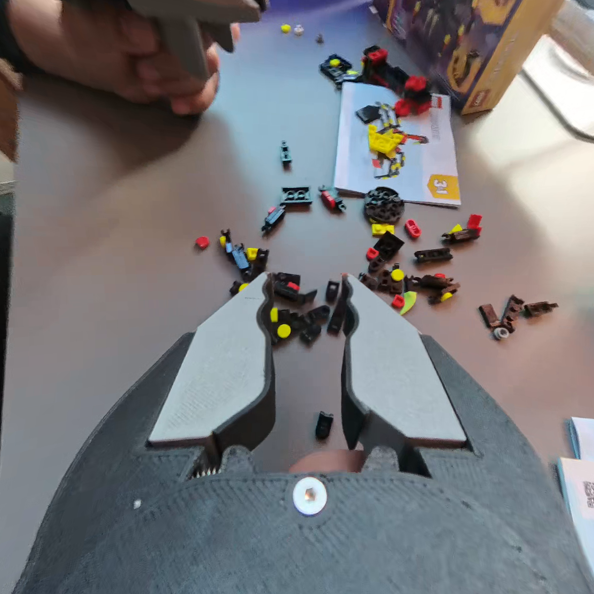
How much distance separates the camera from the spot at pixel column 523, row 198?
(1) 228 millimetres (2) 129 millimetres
(1)
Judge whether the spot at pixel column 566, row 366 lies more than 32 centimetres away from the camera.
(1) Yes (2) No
(2)
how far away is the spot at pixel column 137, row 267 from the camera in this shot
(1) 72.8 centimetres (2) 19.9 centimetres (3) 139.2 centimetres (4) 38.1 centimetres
(2)
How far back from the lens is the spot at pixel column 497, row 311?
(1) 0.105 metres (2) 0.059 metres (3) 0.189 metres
(3)
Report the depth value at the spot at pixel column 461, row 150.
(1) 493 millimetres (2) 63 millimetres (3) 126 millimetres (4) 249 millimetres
(4)
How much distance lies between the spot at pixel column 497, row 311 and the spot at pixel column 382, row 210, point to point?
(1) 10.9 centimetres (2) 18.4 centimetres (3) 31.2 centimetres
(1)
